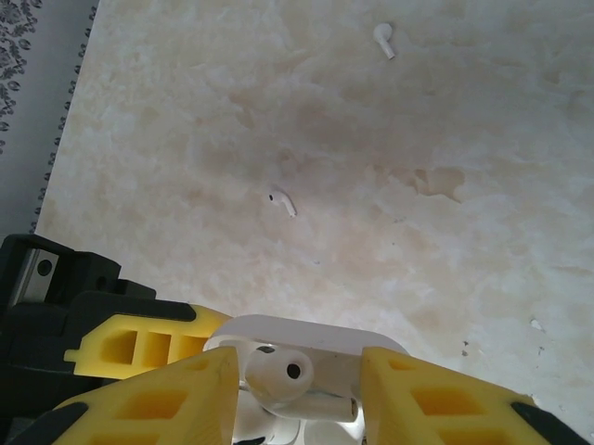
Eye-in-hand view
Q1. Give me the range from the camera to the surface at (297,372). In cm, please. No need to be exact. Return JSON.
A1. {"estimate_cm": 10}

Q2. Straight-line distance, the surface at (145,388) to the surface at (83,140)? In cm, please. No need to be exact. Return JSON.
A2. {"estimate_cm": 53}

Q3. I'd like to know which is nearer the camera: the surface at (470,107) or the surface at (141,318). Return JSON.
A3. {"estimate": "surface at (141,318)"}

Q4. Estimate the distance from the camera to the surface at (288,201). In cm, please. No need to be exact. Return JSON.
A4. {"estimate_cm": 36}

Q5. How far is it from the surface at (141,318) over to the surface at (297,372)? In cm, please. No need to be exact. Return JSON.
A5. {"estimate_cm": 6}

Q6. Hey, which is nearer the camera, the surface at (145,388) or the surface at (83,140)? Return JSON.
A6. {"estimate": "surface at (145,388)"}

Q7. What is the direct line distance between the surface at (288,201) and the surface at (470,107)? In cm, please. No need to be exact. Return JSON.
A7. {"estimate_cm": 18}

